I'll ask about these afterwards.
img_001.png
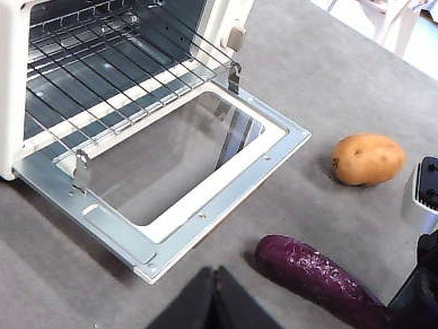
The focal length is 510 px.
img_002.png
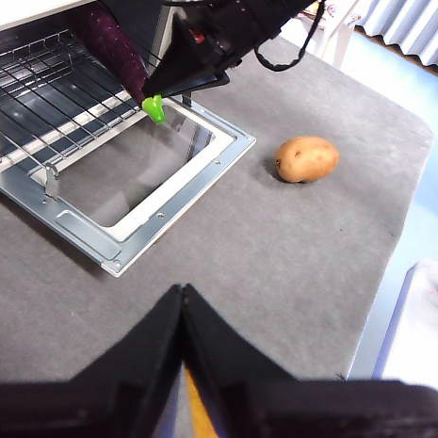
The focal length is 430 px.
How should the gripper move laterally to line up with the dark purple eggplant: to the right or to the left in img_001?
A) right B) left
A) right

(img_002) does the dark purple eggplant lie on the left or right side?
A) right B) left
B) left

